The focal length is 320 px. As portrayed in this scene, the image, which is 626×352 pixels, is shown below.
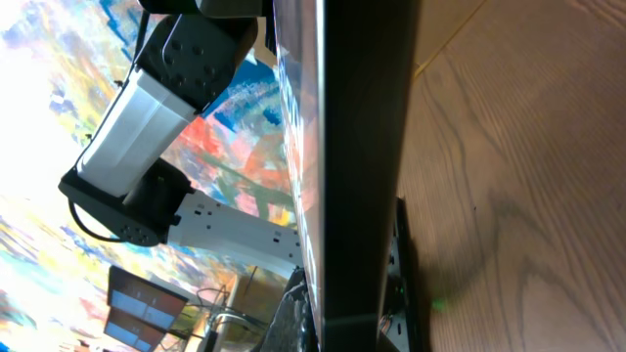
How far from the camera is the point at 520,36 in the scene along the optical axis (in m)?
0.54

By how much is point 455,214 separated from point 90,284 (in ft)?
6.98

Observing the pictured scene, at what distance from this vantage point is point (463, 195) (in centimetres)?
48.8

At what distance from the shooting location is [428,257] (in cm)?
49.5

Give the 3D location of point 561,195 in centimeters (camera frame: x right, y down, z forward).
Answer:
(28.1, 2.3, 35.0)

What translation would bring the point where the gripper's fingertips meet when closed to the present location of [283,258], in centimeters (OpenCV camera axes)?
(-3.5, 7.4, 31.7)

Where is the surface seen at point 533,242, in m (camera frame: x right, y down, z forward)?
(0.253, 0.078, 0.356)

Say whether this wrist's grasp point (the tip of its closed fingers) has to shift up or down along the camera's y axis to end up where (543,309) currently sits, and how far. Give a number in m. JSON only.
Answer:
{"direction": "down", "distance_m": 0.101}

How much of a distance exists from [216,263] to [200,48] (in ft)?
4.88

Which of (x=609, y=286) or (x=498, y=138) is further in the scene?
(x=498, y=138)

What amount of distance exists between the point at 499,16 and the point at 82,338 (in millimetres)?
3306

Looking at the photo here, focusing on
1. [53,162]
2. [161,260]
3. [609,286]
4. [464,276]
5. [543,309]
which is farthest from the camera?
[161,260]

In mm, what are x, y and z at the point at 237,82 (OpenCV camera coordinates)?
(-213, -269, 927)

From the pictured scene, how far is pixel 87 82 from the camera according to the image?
98.1 centimetres

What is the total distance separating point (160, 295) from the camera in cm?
145.6

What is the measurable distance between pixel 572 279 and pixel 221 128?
3.128 ft

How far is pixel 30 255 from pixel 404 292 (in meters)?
2.10

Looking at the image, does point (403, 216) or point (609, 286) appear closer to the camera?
point (609, 286)

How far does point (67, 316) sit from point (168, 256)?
1359 millimetres

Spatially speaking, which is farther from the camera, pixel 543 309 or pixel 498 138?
pixel 498 138

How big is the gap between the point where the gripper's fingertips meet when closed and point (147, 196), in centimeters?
32.7

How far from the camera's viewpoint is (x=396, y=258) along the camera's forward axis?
1.687 feet

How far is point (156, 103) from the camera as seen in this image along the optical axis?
0.25 m

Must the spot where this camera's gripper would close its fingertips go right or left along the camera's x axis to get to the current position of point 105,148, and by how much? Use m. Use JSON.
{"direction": "left", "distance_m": 0.189}

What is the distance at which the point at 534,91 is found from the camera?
1.490ft

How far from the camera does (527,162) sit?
410mm

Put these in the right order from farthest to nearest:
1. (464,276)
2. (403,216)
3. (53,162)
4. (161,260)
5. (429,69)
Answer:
1. (161,260)
2. (53,162)
3. (429,69)
4. (403,216)
5. (464,276)
